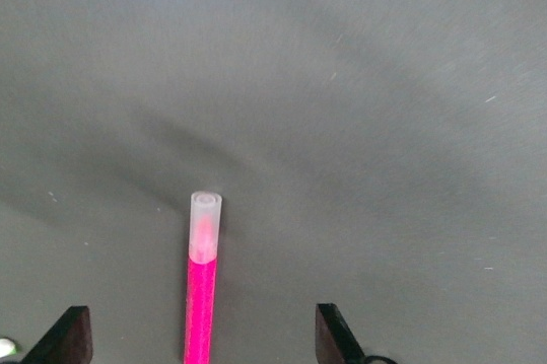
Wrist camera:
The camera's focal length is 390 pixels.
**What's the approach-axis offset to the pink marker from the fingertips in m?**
0.058

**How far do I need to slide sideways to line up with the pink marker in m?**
left: 0.005

